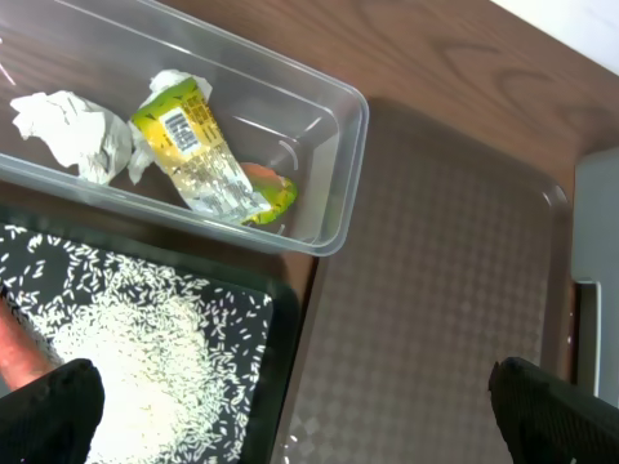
farther of point [587, 52] and the shallow black rectangular tray at [271, 316] = Point [587, 52]
spatial distance point [418, 425] to point [587, 52] = 55 centimeters
dist point [200, 236] to the shallow black rectangular tray at [271, 316] = 9 centimeters
camera-to-point [418, 425] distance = 40 centimeters
point [374, 445] range from camera = 38 centimeters
true distance point [374, 445] to point [400, 34] = 43 centimeters
relative depth point [400, 34] wrt point [249, 419] = 13 centimeters
point [200, 236] depth from viewpoint = 35 centimeters
